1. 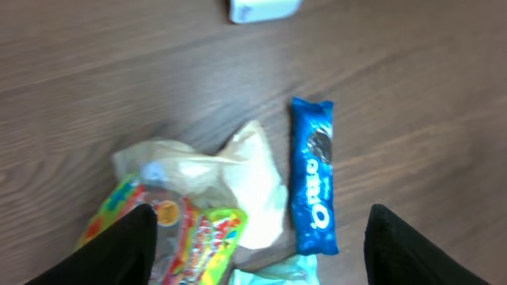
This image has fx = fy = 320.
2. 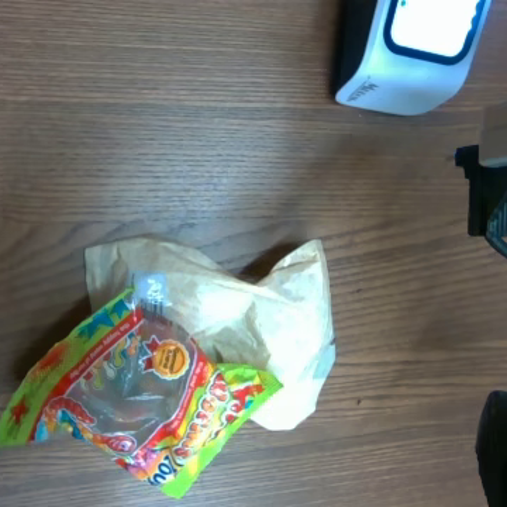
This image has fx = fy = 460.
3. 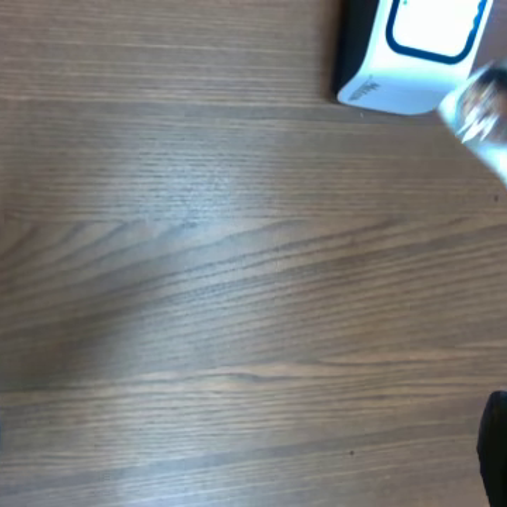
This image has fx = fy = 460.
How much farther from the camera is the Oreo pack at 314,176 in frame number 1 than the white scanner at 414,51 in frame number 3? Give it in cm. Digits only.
6.5
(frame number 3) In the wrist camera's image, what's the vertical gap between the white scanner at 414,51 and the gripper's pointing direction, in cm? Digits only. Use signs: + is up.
6.0
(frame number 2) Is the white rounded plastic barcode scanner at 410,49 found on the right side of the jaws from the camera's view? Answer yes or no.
Yes.
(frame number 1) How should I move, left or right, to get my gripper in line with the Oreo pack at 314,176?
right
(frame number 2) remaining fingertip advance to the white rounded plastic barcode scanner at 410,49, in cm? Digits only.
29.2
